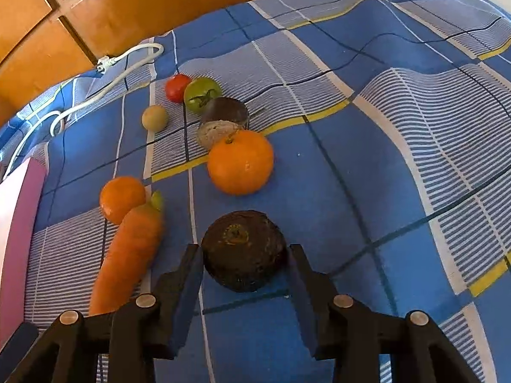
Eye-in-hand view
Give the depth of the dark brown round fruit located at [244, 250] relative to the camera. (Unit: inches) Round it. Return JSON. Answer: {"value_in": 4}
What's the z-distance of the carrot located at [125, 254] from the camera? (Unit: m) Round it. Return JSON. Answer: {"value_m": 0.14}
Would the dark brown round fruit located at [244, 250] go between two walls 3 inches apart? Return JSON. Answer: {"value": true}
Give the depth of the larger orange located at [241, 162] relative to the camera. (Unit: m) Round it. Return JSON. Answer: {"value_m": 0.15}
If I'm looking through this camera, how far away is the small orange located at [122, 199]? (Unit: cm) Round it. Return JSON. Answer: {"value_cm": 16}
